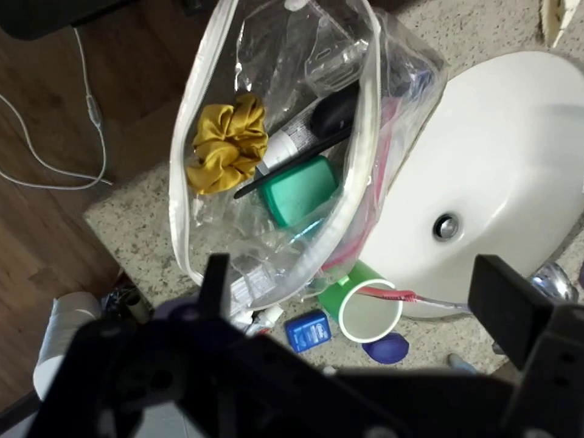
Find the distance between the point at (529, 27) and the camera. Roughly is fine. 56 centimeters
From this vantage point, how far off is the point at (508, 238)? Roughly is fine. 77 centimeters
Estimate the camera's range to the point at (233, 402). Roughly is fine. 10 centimeters
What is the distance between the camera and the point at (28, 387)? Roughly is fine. 134 centimeters
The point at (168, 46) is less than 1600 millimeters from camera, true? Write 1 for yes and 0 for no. 1
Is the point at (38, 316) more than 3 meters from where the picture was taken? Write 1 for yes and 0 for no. 0
